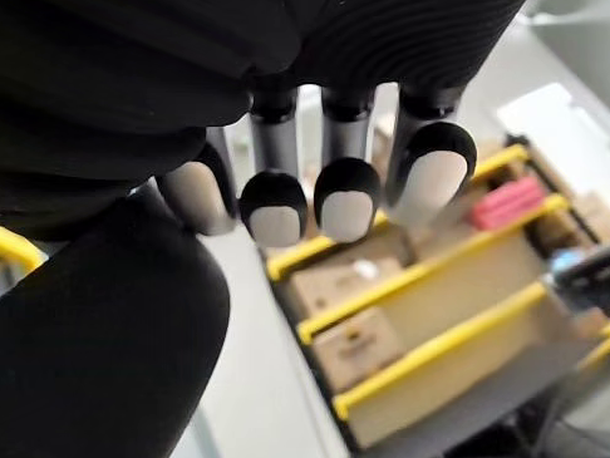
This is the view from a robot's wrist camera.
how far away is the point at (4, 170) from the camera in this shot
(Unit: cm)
Estimated at 6.7 cm.
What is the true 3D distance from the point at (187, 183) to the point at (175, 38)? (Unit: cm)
My estimate is 6.2 cm.
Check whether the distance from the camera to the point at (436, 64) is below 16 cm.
Yes
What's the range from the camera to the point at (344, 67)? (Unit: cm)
Maybe 8.8 cm.
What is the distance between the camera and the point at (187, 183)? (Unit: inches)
About 4.4 in from the camera.
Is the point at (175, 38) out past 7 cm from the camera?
No
